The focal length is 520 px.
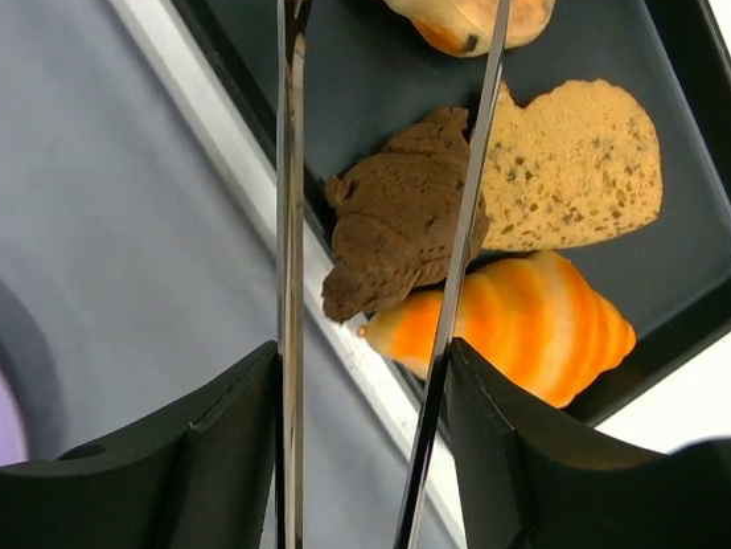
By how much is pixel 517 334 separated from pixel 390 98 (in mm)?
134

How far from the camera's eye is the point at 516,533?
63 mm

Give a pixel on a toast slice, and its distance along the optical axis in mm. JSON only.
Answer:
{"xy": [566, 166], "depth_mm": 263}

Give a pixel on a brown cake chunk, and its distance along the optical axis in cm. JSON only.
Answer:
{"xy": [394, 226], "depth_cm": 21.9}

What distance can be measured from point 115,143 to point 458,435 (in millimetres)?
214

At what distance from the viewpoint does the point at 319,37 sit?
25.9cm

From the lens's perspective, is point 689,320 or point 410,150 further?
point 689,320

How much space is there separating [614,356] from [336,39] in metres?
0.216

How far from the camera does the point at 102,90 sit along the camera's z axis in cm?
24.3

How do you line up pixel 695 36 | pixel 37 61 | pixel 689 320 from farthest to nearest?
1. pixel 689 320
2. pixel 695 36
3. pixel 37 61

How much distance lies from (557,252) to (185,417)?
247mm

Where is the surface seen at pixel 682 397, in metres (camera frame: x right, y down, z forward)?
(0.199, 0.077, 0.317)

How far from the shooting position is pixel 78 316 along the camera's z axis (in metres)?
0.254

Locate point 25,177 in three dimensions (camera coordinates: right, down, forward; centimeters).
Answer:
(-15.6, -4.4, 24.3)

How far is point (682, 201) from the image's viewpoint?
0.302 meters

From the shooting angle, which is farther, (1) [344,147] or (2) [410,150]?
(1) [344,147]

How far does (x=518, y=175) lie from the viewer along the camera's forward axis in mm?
260

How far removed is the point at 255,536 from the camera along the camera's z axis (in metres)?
0.110

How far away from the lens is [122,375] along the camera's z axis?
260mm

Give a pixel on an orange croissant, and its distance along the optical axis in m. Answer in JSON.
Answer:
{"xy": [526, 326], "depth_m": 0.237}
